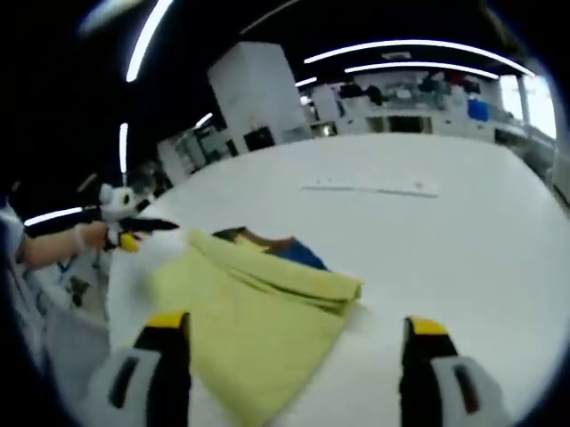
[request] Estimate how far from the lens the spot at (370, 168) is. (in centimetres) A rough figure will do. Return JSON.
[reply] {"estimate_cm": 43}
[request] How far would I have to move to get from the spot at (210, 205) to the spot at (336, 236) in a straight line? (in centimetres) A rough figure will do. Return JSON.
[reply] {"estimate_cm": 46}
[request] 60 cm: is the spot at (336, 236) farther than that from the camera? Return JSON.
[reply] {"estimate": false}
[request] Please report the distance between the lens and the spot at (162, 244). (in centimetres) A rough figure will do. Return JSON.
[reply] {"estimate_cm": 46}
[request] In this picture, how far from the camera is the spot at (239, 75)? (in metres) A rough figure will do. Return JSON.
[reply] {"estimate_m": 2.06}
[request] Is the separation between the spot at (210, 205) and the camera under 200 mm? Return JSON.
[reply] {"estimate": false}
